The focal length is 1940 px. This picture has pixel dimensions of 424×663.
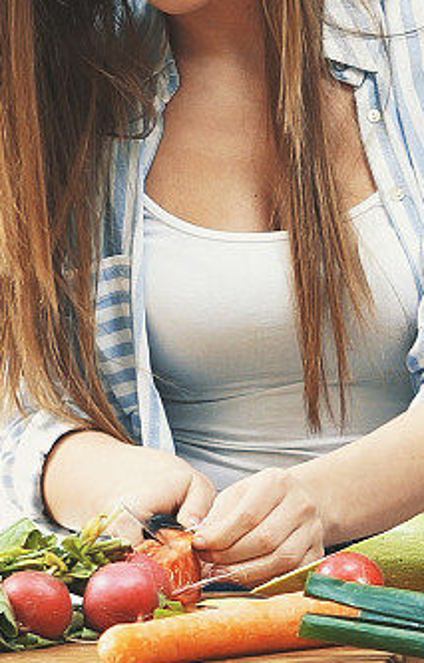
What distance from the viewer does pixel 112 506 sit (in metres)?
1.63

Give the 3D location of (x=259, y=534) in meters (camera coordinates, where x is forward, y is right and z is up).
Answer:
(1.44, 0.04, -0.15)

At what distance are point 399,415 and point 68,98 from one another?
0.45 m

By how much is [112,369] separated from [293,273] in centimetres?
22

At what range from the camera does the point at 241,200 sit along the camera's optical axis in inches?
73.9

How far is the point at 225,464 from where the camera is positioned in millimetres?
1859

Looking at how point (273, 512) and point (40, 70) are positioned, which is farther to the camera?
point (40, 70)

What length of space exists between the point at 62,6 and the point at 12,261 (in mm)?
284

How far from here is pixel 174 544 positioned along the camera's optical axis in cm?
139

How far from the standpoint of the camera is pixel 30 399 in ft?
6.08

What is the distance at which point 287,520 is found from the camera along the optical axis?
4.80 ft

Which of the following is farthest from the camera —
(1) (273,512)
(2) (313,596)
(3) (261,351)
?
(3) (261,351)

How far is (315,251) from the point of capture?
178cm

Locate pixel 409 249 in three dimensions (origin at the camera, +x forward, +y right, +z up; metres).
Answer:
(1.80, 0.18, 0.08)

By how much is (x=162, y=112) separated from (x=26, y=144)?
0.16 metres

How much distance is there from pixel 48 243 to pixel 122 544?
0.52 m

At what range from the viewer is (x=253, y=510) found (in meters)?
1.42

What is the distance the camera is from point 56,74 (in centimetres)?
191

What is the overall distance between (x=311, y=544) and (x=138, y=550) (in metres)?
0.17

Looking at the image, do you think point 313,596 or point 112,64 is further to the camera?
point 112,64

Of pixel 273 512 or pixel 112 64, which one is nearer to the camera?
pixel 273 512

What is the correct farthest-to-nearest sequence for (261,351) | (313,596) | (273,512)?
(261,351) → (273,512) → (313,596)

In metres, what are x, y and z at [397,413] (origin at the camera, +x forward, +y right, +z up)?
(1.87, 0.18, -0.08)
